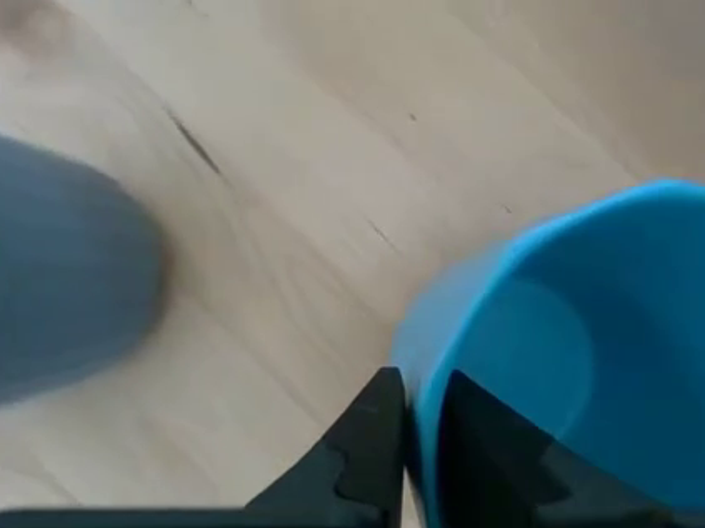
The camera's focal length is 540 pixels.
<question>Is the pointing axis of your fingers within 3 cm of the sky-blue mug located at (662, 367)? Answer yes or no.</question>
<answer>no</answer>
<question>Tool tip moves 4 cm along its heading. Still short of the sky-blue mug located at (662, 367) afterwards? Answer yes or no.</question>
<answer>no</answer>
